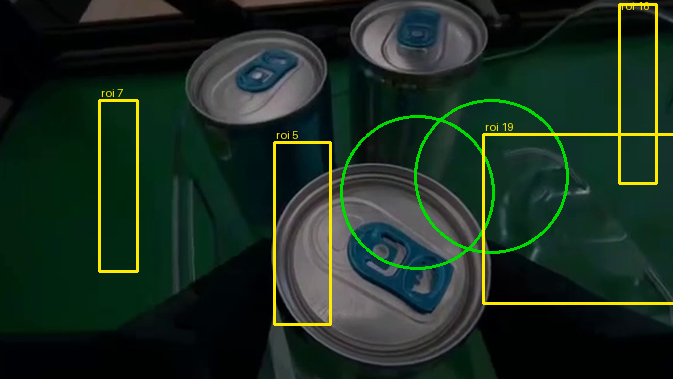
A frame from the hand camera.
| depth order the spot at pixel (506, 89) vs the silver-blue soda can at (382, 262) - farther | The spot at pixel (506, 89). |
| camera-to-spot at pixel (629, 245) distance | 24.4 cm. |
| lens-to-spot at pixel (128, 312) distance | 23.3 cm. |
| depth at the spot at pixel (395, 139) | 16.2 cm. |
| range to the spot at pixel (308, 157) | 14.8 cm. |
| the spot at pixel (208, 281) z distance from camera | 7.5 cm. |
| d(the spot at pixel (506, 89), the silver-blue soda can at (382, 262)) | 30.3 cm. |
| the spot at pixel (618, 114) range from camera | 31.0 cm. |
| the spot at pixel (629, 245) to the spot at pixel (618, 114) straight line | 12.4 cm. |
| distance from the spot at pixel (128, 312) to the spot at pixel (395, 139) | 19.8 cm. |
